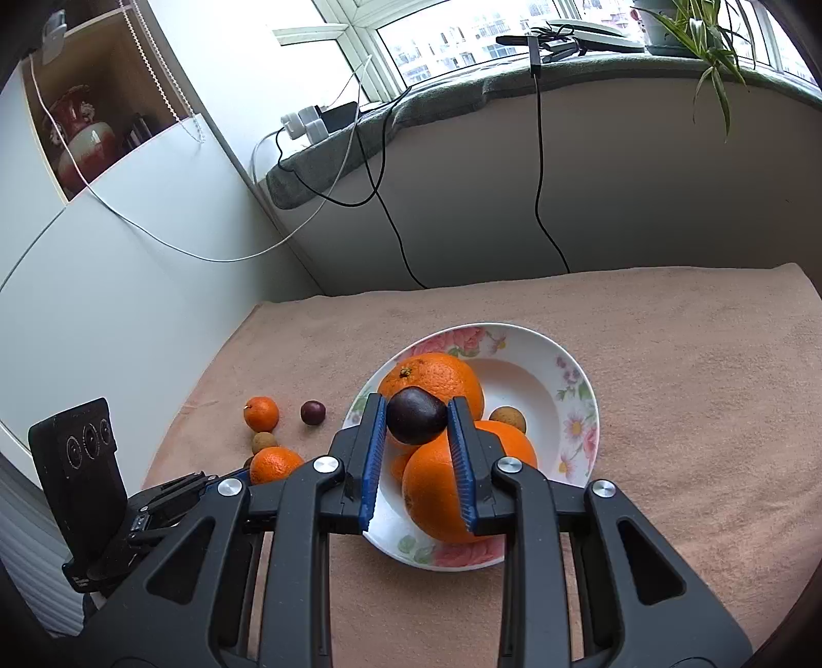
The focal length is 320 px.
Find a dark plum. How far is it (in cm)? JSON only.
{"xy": [416, 415], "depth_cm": 11.9}
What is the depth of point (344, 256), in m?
0.569
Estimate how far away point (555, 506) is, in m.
0.060
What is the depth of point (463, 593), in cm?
13.4
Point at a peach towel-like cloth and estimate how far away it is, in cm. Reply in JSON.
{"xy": [668, 359], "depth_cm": 17.7}
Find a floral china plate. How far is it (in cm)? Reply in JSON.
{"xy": [575, 411], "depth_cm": 17.0}
